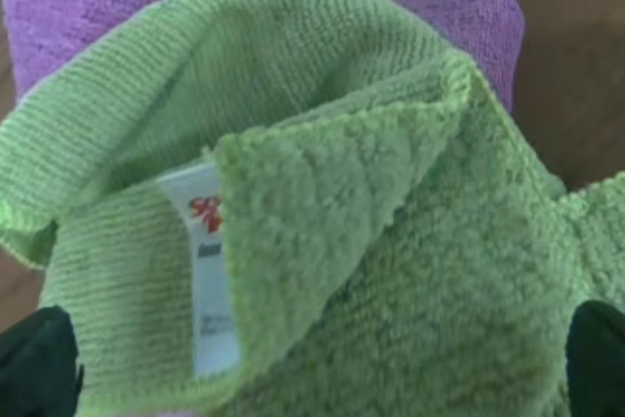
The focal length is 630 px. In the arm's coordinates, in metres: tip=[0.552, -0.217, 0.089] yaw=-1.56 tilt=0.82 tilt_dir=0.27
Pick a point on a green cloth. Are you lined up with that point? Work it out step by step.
Green cloth: pixel (421, 255)
Going straight down, the gripper lands at: (328, 355)
Error right in the picture ≈ 0.017 m
Error up in the picture ≈ 0.016 m
Picture right, in the arm's axes = (cos(yaw), sin(yaw)) = (cos(-1.56), sin(-1.56)) = (0.011, -1.000)
Picture up, in the arm's axes = (-sin(yaw), cos(yaw)) = (1.000, 0.011)
Move = error right × picture right + error up × picture up = 0.017 × (0.011, -1.000) + 0.016 × (1.000, 0.011) = (0.016, -0.017) m
New position = tip + move = (0.552, -0.217) + (0.016, -0.017) = (0.568, -0.234) m
Length of the move = √(0.016² + (-0.017)²) = 0.023 m
Lined up (within 0.02 m)? 0.023 ≥ 0.02, so no
